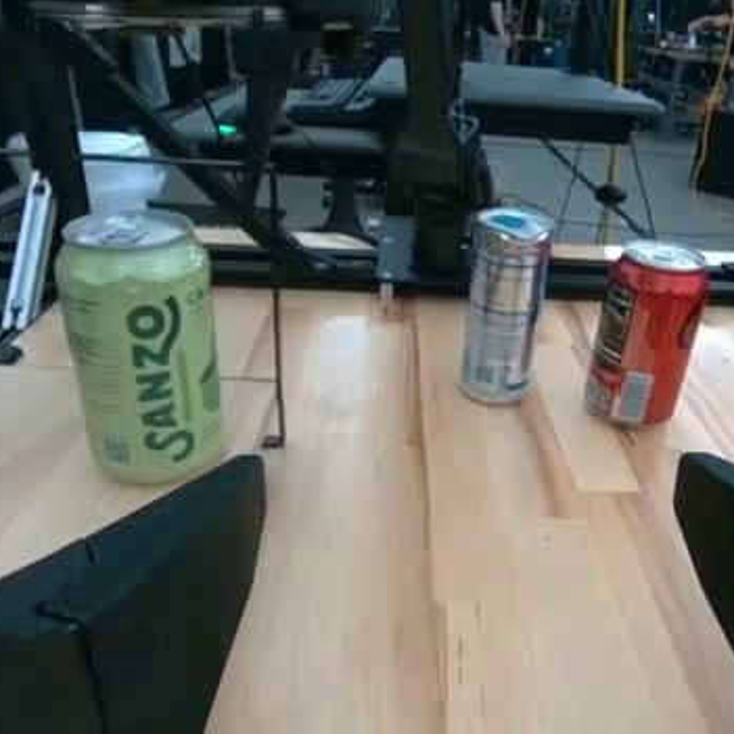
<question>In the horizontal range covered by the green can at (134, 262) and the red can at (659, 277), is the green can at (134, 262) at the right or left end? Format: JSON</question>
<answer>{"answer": "left"}</answer>
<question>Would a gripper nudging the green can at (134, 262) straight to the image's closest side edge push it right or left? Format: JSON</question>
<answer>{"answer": "left"}</answer>
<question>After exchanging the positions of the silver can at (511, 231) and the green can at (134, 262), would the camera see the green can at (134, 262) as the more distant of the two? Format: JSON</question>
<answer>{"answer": "yes"}</answer>
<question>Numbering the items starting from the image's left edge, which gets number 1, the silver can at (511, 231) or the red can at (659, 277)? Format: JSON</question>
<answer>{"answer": "the silver can"}</answer>
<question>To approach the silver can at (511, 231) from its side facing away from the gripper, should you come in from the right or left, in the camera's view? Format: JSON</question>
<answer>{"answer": "right"}</answer>
